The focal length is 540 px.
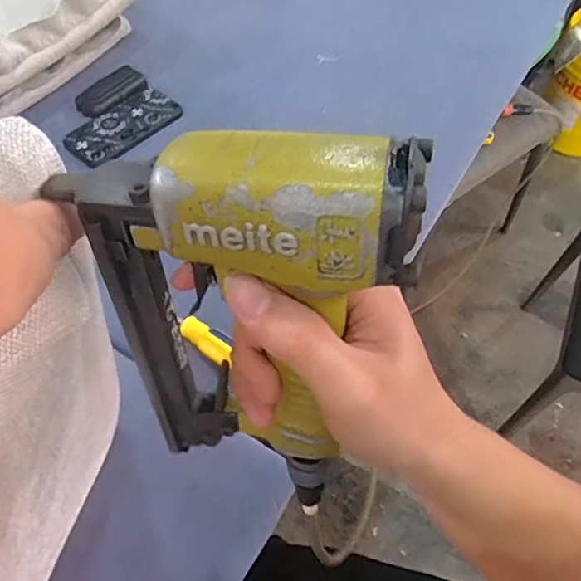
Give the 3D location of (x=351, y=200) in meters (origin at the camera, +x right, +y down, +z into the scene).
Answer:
(0.019, -0.028, 0.167)

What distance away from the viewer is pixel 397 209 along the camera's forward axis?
16.5cm

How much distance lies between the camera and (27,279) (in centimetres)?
15.7

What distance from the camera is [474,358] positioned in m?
1.480

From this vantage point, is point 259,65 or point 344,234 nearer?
point 344,234

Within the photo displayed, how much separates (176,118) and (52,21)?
20.7 cm

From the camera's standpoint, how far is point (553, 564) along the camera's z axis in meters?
0.280

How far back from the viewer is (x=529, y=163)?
1576mm

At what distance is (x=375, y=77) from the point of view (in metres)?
0.872

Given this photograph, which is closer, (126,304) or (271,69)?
(126,304)

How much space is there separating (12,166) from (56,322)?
0.061m

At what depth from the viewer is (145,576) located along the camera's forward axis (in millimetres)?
453

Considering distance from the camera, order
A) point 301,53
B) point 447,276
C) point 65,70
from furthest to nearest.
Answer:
point 447,276
point 301,53
point 65,70

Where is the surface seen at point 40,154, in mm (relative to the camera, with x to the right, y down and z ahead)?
(-97, -53, 211)

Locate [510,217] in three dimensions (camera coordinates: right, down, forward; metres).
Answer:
(0.711, -0.238, 1.754)

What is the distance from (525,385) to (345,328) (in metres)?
1.376

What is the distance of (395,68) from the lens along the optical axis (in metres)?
0.876

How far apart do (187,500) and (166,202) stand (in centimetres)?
37.5

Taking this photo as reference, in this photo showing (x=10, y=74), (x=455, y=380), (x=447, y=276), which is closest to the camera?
(x=10, y=74)

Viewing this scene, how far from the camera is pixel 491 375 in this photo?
1458mm

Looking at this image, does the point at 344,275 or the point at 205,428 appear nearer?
the point at 344,275

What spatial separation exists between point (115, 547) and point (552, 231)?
1.741 meters

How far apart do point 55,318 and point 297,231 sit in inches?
4.02
